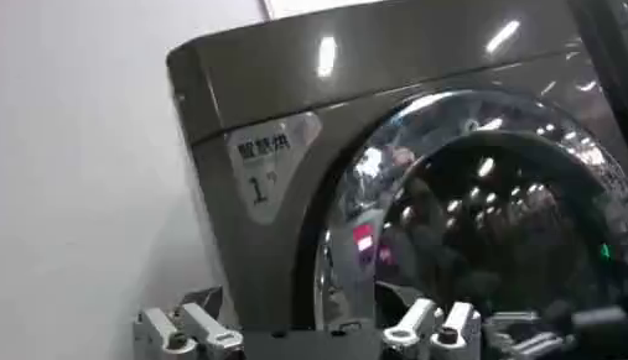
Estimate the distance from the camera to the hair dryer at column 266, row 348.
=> No hair dryer in this image.
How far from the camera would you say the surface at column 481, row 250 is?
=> 60.3 cm.
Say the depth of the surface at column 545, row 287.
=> 61.9 cm.
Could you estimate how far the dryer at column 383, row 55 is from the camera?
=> 60.9 cm.
